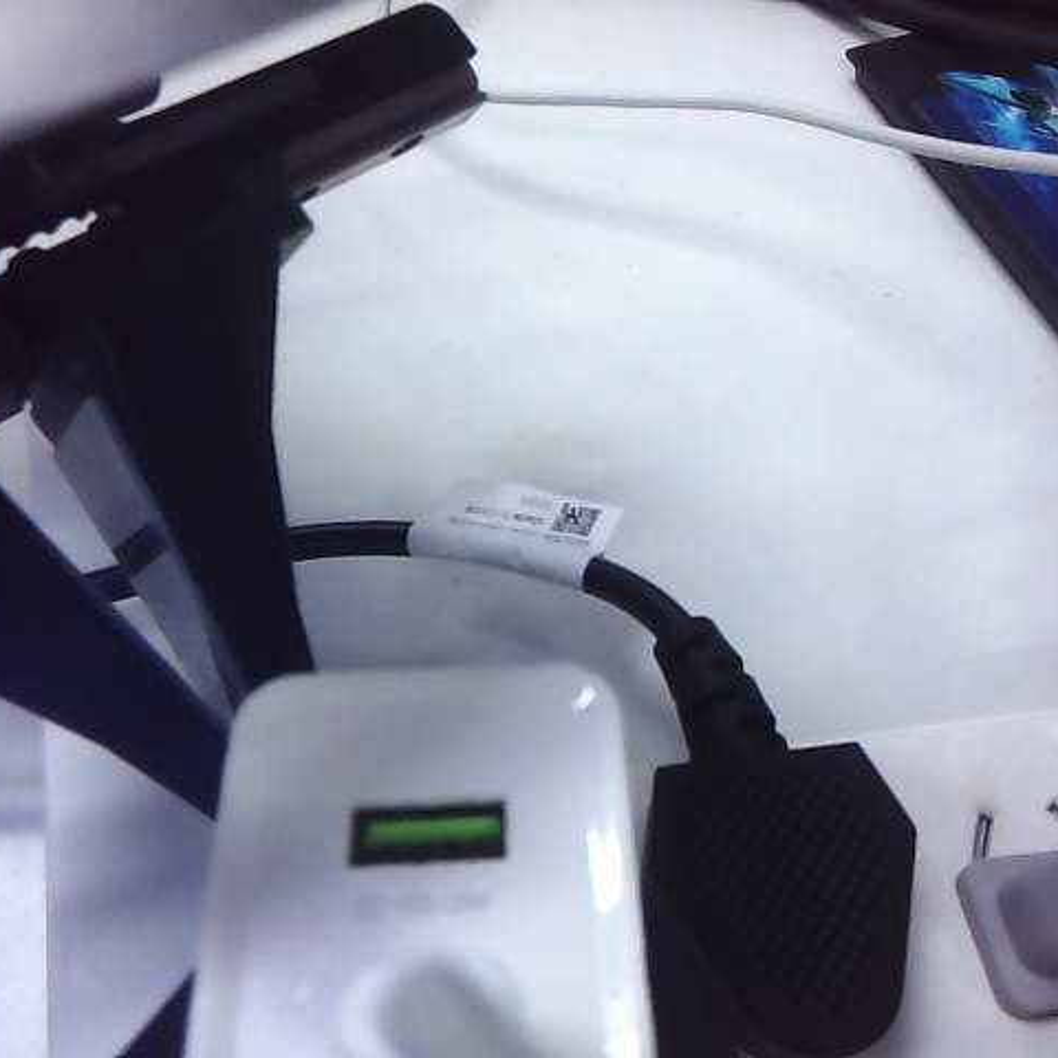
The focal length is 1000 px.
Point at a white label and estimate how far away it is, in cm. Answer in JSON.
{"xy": [494, 523], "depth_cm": 18.4}
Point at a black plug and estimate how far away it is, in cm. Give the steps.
Location: (779, 854)
Opposite edges: (646, 837), (913, 837)
Apparent size = 913 - 646 = 267 px
Physical size ~ 3.5 cm
Depth = focal length * physical size / apparent size = 1000 * 3.5 / 267 = 13.1 cm
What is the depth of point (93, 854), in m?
0.175
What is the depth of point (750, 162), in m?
0.274
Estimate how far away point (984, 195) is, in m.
0.252
